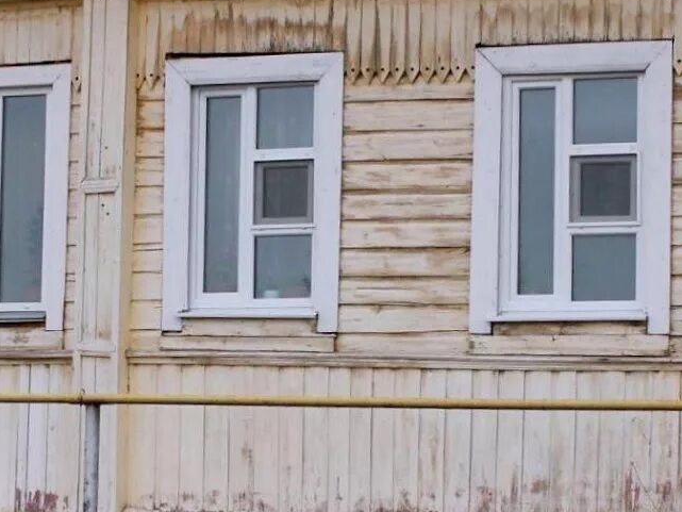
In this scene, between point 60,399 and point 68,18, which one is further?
point 68,18

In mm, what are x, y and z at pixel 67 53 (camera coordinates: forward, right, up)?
(12511, -1612, 1191)

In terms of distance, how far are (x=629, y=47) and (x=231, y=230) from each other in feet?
8.14

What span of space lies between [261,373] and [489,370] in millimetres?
1319

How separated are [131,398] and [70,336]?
2.10 m

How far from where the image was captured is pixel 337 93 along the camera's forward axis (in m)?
12.0

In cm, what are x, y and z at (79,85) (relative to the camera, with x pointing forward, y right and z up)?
(1242, -153, 100)

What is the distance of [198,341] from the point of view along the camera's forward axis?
12127mm

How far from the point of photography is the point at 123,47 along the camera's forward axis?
1223cm

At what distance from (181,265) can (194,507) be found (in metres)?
1.39

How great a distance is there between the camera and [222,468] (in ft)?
39.5

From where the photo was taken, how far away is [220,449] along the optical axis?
39.6 feet

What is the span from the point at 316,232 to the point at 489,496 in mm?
1777

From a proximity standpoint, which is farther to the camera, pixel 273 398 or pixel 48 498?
pixel 48 498

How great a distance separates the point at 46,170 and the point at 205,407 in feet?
5.58

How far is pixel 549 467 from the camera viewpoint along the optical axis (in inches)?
454

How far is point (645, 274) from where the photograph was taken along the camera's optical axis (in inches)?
451

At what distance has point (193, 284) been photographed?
1221 cm

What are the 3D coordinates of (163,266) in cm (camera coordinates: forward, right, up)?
(1218, -102, -6)

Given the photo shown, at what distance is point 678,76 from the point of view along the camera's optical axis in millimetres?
11523
